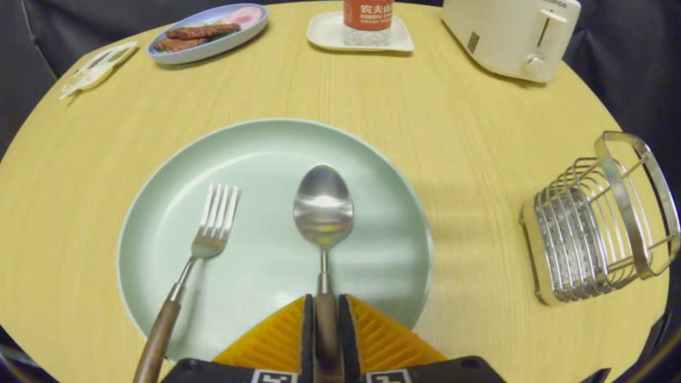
Which of these is closer to the viewer: the plate at column 252, row 149 or the spoon at column 323, row 226? -> The spoon
Estimate the distance between the camera and the point at column 512, row 221. A rough figure will do. -> 18 cm
Does the point at column 279, row 373 appear closer to the camera than the point at column 167, row 119 in this picture? -> Yep
the depth at the point at column 393, row 269? A rough figure will do. -> 16 cm
which one is more distant the point at column 395, row 354 or the point at column 256, row 183 -> The point at column 256, row 183
the depth at the point at column 497, row 345? A rough figure will do. -> 13 cm
how far the plate at column 252, row 149 from the spoon at column 323, row 226
A rough figure will do. -> 9 cm
I want to know how far the point at column 256, row 183 is from the point at column 393, row 269. A rough figure will do. -> 12 cm
